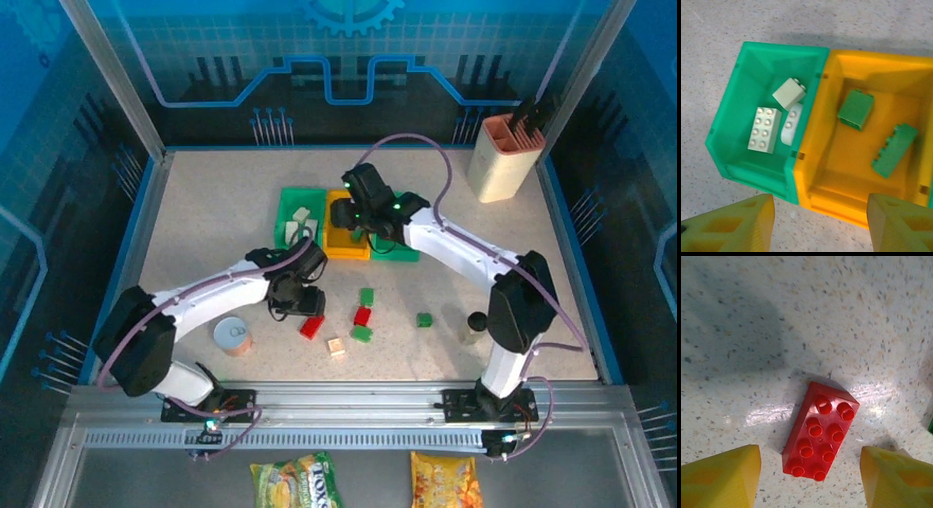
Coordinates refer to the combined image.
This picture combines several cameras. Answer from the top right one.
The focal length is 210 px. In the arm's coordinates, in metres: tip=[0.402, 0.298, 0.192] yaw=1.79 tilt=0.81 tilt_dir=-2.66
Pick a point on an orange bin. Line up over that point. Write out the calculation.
Orange bin: pixel (858, 178)
Spot straight below the gripper: (855, 197)
Error right in the picture ≈ 0.003 m
Error up in the picture ≈ 0.022 m
Picture right, in the arm's axes = (cos(yaw), sin(yaw)) = (cos(1.79), sin(1.79)) = (-0.217, 0.976)
Picture up, in the arm's axes = (-sin(yaw), cos(yaw)) = (-0.976, -0.217)
Move = error right × picture right + error up × picture up = 0.003 × (-0.217, 0.976) + 0.022 × (-0.976, -0.217) = (-0.022, -0.002) m
New position = tip + move = (0.402, 0.298) + (-0.022, -0.002) = (0.380, 0.296) m
Distance to move = √((-0.022)² + (-0.002)²) = 0.022 m
Lined up before the move (within 0.02 m)? 0.022 ≥ 0.02, so no
